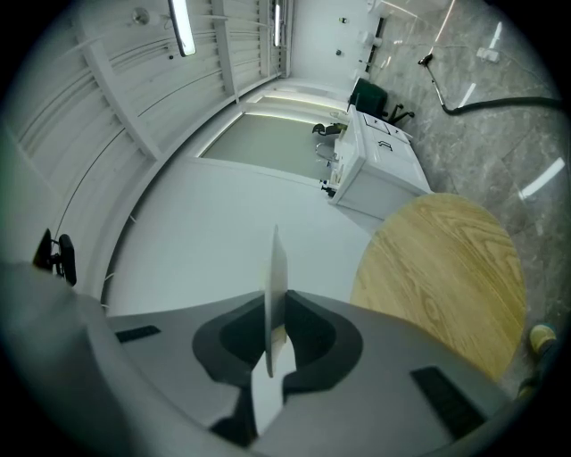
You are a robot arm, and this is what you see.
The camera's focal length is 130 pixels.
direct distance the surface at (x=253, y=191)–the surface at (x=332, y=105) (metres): 3.02
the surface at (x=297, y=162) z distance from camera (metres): 1.51
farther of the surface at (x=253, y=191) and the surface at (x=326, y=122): surface at (x=326, y=122)
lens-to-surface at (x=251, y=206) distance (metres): 1.09
